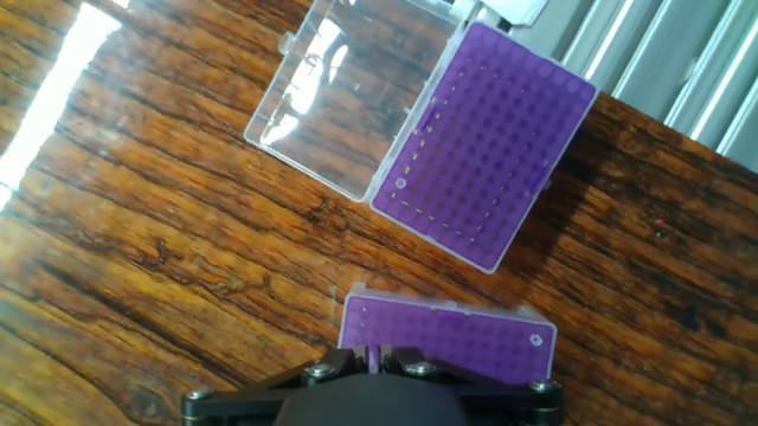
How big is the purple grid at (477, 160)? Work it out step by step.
Actual span ≈ 11.7 cm
Edges: (433, 239), (536, 56)
Apparent span = √((536 − 433)² + (239 − 56)²) = 210 px
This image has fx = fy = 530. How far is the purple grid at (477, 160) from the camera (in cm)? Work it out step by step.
Distance = focal length × actual span ÷ apparent span = 530 × 11.7 ÷ 210 = 29.5 cm
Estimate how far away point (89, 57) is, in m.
0.343
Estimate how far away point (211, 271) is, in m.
0.350
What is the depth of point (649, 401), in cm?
35.3
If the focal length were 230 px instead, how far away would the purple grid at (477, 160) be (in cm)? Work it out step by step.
Distance = focal length × actual span ÷ apparent span = 230 × 11.7 ÷ 210 = 12.8 cm
